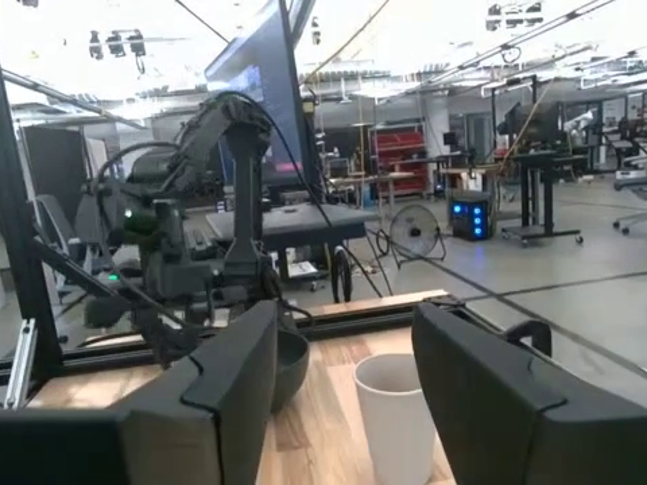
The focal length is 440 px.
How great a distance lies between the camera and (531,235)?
4.599m

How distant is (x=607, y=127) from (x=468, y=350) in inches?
250.06

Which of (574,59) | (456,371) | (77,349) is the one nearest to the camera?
(456,371)

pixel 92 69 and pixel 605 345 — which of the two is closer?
pixel 605 345

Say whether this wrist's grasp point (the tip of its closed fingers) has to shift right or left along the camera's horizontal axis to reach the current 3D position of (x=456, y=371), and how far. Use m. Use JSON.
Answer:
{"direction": "right", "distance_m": 0.019}

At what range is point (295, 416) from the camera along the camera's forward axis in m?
0.555

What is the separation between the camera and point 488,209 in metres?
4.819

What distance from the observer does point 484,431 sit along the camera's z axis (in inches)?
2.90

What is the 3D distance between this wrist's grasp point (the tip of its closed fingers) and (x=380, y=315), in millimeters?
751

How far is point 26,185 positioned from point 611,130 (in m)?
6.147

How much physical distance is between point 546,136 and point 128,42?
4.513 meters

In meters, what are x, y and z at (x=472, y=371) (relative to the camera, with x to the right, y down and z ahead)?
(0.026, 0.022, 0.077)

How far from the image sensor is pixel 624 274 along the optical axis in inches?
136.66

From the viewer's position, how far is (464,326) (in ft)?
0.295

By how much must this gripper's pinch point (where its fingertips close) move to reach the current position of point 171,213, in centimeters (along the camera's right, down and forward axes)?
(-18.9, -5.4, 41.0)

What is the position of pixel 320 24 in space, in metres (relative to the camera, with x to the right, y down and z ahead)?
(-0.042, -2.434, 4.870)

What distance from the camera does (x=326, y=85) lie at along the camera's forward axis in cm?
513.6

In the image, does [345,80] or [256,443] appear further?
[345,80]

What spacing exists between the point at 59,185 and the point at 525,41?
17.194ft

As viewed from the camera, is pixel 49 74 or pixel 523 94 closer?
pixel 49 74

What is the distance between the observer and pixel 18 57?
4302 millimetres

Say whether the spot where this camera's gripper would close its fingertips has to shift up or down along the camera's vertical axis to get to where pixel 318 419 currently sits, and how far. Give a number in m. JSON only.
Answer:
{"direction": "down", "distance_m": 0.203}

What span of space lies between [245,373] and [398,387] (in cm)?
40.3

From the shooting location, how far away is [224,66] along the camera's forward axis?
4.481 ft

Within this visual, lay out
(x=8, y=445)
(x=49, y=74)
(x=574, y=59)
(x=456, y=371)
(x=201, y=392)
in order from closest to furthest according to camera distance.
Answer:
(x=8, y=445), (x=201, y=392), (x=456, y=371), (x=49, y=74), (x=574, y=59)

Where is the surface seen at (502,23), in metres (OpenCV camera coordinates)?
(2.103, -2.585, 5.214)

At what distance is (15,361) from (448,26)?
18.417 ft
